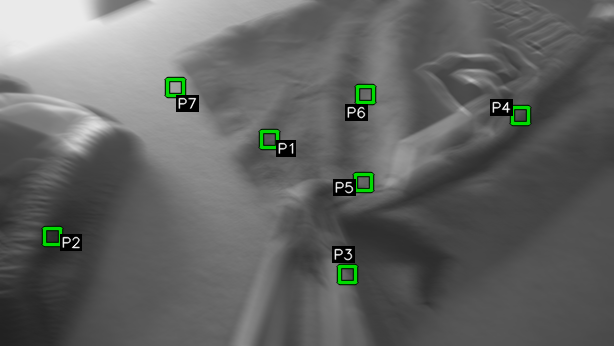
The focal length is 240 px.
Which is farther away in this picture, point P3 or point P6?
point P6
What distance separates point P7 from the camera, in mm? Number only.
170
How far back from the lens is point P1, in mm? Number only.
142
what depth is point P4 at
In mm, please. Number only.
130
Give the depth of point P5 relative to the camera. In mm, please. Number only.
129
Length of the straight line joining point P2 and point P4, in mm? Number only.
258
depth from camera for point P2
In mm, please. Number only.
110
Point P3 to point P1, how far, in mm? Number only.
97
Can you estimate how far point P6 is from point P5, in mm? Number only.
62
